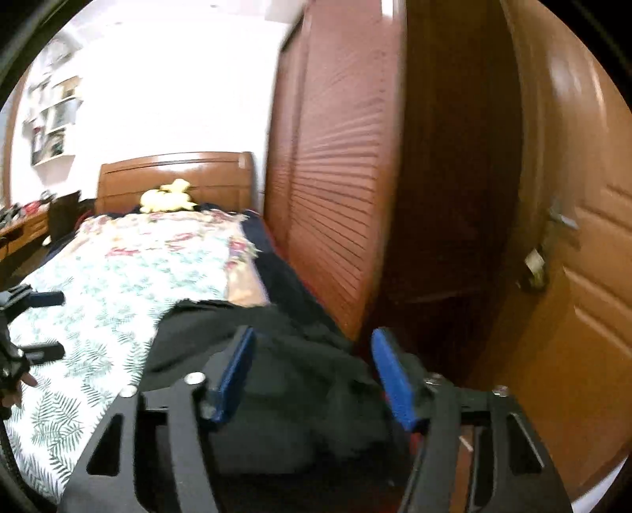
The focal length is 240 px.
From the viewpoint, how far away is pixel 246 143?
70.52 inches

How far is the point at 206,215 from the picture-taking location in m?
1.465

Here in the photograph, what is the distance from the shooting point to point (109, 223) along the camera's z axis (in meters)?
1.146

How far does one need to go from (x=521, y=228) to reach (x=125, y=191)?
7.787ft

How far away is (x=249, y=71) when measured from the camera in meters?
1.503

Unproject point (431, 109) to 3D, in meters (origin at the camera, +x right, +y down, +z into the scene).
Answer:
(0.245, -0.341, 0.403)

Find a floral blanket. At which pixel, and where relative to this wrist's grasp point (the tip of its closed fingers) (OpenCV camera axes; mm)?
[166, 241], offset (-697, -162, 841)

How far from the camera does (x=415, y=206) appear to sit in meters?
0.483

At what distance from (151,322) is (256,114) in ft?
6.152

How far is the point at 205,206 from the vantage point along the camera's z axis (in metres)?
1.592

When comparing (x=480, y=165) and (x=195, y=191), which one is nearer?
(x=480, y=165)

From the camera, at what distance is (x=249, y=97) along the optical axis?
5.295 ft

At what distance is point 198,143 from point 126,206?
31.01 inches

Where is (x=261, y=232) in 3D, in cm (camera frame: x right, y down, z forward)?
(-27.9, -18.1, 120.2)

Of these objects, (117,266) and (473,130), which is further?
(117,266)

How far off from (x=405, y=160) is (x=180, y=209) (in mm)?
1569

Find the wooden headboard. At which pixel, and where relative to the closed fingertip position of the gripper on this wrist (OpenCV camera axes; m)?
(173, 173), offset (-1.117, -0.779, 1.441)

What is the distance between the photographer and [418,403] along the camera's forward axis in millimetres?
68
